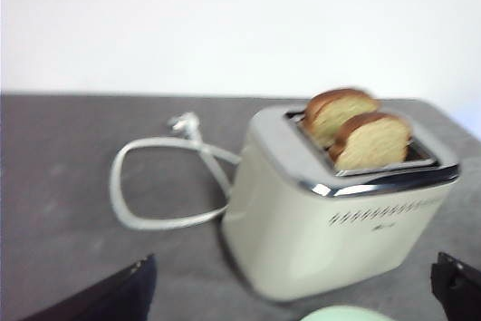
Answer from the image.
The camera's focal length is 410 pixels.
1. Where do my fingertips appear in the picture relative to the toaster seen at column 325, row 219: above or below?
In the picture, the fingertips are below the toaster seen at column 325, row 219.
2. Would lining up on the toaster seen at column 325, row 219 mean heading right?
Yes.
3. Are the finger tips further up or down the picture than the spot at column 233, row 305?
The finger tips are further up in the picture.
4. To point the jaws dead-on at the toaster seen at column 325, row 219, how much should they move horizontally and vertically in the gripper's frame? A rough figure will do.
You'd move 0.03 metres right and 0.10 metres down.
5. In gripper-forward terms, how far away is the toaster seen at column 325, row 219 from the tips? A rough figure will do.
0.25 metres more.
